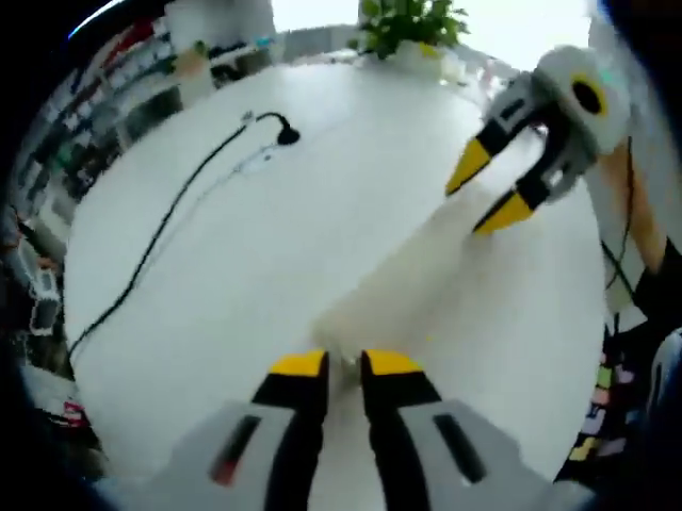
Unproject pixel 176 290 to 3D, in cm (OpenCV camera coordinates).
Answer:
(-17.5, 3.8, 17.7)

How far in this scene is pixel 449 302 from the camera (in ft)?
0.591

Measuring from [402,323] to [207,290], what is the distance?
17.9 centimetres

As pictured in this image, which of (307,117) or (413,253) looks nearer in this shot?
(413,253)

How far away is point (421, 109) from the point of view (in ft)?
1.266

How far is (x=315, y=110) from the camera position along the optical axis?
1.199 ft

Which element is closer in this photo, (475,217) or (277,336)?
(277,336)

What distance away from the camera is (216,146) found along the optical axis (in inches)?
12.23

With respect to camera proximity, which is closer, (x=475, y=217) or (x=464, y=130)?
(x=475, y=217)

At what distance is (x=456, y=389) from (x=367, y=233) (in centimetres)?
16.5

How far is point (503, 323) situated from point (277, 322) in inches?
8.14

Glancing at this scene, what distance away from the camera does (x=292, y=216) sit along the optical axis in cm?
22.6

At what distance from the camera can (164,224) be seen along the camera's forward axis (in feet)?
0.630

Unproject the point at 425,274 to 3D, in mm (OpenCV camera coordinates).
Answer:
(71, 19, 195)

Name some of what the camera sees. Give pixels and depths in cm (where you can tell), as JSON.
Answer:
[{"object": "black cable", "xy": [160, 229]}, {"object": "dark plug", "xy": [287, 134], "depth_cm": 28.4}, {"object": "green plant", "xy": [410, 22]}, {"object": "white bench", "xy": [213, 277], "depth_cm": 18.8}]

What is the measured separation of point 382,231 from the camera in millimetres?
218

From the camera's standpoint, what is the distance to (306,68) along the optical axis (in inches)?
23.31

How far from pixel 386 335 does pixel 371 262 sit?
0.067m
